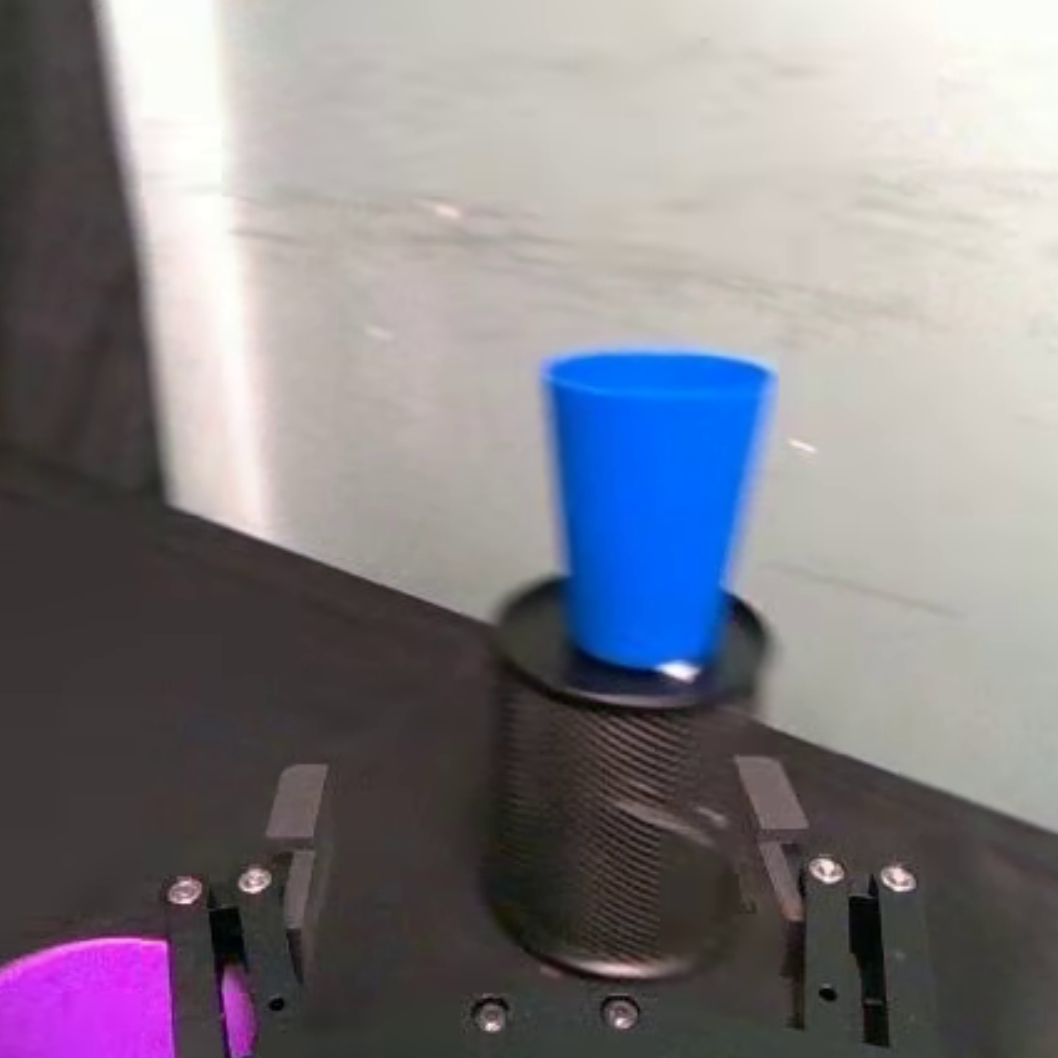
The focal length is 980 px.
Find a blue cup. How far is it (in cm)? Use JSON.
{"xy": [655, 426], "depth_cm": 24.7}
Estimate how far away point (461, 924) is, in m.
0.316
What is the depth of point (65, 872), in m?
0.337
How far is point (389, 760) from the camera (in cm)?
40.0
